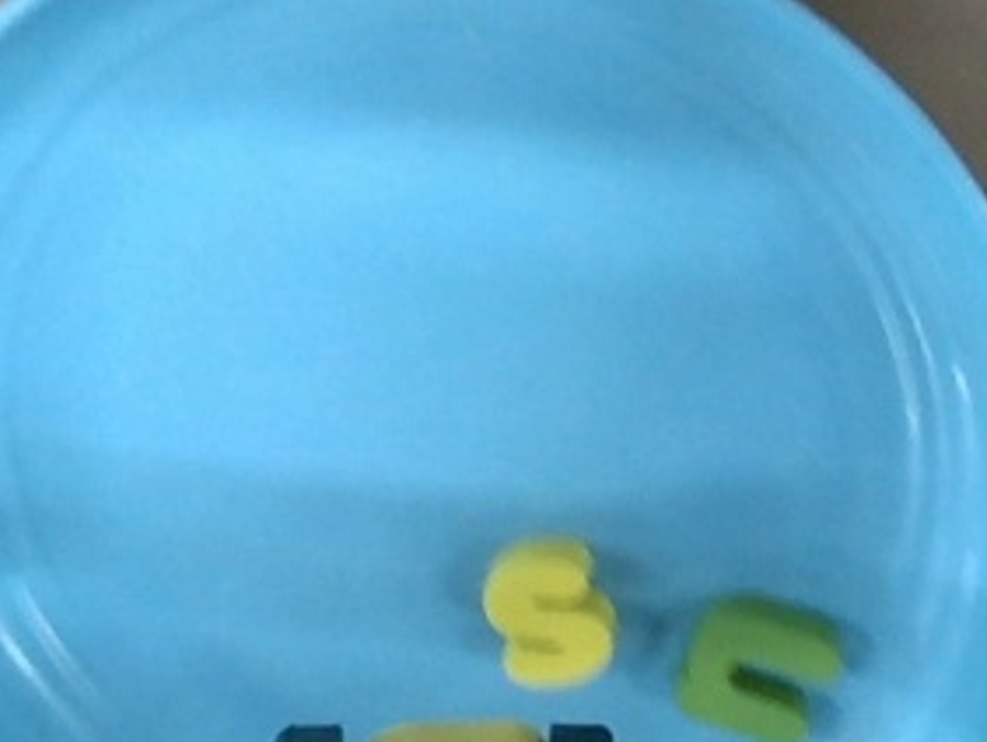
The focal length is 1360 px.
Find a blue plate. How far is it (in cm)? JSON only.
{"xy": [271, 246], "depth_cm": 22.1}
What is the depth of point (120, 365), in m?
0.231
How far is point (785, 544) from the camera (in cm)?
22.6
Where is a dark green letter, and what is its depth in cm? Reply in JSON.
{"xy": [757, 666], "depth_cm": 23.3}
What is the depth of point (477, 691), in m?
0.244
